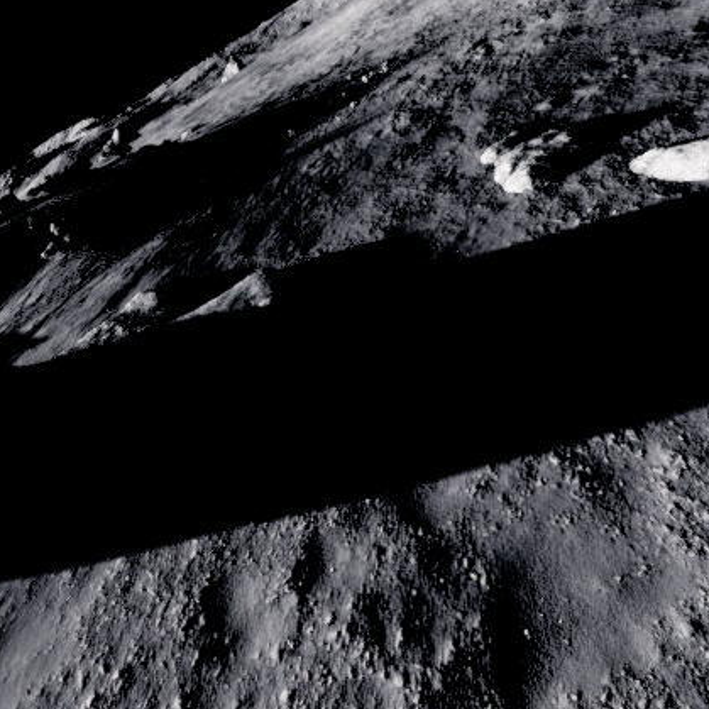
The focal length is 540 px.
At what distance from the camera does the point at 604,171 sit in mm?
8698

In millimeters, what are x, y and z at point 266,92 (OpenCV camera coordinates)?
(-8962, -26478, 53709)

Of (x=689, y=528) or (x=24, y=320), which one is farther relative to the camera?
(x=24, y=320)

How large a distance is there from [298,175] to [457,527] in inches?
540

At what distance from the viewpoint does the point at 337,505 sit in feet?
18.6

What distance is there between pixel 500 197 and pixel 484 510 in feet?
20.9

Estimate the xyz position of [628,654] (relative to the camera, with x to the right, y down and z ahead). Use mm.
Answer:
(1810, 1982, 3705)

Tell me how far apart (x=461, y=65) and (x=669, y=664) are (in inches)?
763

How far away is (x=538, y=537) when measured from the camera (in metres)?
4.55

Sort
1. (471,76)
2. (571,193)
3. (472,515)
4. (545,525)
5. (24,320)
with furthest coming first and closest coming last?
1. (471,76)
2. (24,320)
3. (571,193)
4. (472,515)
5. (545,525)

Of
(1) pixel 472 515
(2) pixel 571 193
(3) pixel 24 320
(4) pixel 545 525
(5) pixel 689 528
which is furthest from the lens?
(3) pixel 24 320

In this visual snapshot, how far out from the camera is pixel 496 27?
68.9 feet

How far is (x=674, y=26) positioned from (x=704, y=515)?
12.9m

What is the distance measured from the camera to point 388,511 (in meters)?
5.34

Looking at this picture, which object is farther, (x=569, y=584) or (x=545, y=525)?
(x=545, y=525)

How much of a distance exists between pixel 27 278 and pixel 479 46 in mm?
17935

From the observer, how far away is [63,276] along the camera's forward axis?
55.2 ft

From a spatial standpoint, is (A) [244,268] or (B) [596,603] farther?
(A) [244,268]

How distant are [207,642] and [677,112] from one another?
10449 millimetres

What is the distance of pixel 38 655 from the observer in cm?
574

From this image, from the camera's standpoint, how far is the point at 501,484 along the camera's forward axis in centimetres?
506

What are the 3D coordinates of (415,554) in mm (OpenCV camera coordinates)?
(531, 1771, 4882)

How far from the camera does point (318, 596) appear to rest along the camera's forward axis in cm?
495
